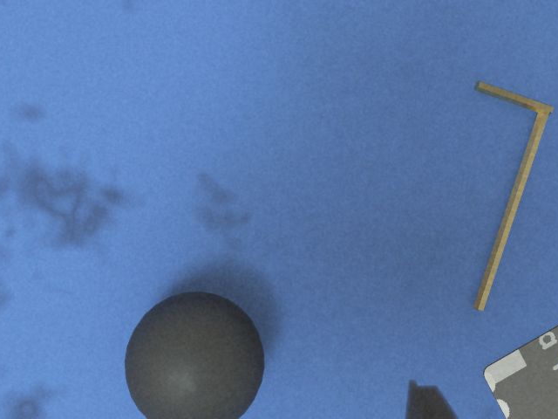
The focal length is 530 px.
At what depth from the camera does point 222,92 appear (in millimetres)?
182

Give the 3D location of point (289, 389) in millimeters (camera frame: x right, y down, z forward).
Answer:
(4, 64, 190)

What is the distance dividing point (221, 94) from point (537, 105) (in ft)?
0.364

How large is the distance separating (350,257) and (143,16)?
0.360 feet

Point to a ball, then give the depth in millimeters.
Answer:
[194,359], 144 millimeters

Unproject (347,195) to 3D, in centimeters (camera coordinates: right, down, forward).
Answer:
(2.4, -0.5, 18.9)

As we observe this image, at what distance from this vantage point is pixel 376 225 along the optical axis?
0.190 m

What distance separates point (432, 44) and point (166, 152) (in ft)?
0.329

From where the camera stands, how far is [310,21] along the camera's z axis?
7.25 inches

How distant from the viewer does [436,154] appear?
0.628 feet

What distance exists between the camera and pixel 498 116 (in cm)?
19.3

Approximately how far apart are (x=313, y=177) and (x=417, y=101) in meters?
0.045

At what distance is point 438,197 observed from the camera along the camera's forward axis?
0.192 meters

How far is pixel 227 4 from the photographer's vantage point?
181mm

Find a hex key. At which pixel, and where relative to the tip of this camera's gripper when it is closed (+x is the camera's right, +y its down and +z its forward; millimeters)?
(519,182), offset (97, -40, 115)

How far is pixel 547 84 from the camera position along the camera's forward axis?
19.5cm
